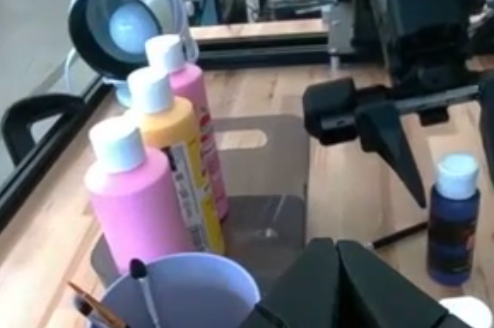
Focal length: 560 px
Poking the small blue bottle seen at (455, 193) so it moves toward the image's vertical centre line: right or left side?
right
Would the yellow bottle seen at (163, 113) be on the right or left hand side of a person facing the camera head-on?
right
If a flashlight at the yellow bottle seen at (163, 113) were aimed straight at the small blue bottle seen at (455, 193), which way across the photo would its beam point, left or right?
right
